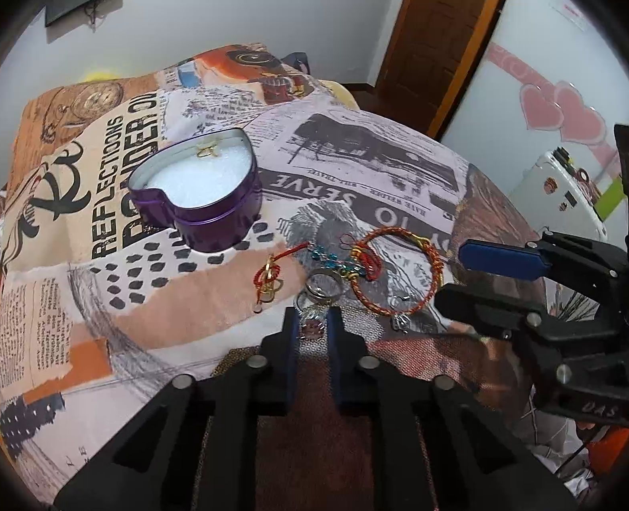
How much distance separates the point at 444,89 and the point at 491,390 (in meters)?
1.881

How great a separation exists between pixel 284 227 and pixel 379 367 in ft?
0.344

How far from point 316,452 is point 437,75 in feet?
6.538

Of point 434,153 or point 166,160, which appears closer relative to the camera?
point 166,160

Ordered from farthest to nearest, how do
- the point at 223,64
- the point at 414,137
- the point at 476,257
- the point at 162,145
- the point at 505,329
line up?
the point at 223,64 → the point at 414,137 → the point at 162,145 → the point at 476,257 → the point at 505,329

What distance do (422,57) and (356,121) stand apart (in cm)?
180.6

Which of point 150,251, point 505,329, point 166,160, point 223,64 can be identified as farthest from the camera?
point 223,64

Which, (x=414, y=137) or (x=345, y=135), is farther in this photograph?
(x=414, y=137)

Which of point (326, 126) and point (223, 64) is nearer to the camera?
point (326, 126)

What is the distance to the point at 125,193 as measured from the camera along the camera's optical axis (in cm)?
15.9

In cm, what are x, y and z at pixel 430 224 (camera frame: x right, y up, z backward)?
(8.5, 2.3, -16.6)

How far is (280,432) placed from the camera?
8.8cm

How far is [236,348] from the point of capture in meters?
0.113

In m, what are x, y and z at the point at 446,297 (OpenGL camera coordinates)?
(0.066, -0.021, -0.109)

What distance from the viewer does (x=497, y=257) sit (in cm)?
10.6

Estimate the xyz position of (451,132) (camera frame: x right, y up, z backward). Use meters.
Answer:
(0.677, 0.604, -0.959)

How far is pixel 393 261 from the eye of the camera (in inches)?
5.91

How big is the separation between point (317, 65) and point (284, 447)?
78.48 inches

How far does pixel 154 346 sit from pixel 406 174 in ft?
0.730

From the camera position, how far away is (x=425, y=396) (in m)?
0.063

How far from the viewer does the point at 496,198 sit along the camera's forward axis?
22.2 cm

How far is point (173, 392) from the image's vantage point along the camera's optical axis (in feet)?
0.192

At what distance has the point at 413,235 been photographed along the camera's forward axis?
15.7 cm
